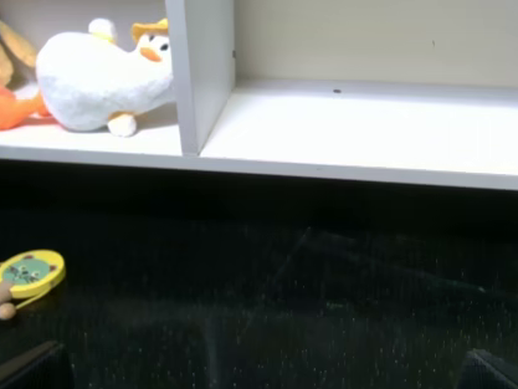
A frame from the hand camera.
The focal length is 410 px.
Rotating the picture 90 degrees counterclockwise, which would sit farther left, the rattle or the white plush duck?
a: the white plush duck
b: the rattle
a
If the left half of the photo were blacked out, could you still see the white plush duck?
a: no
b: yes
a
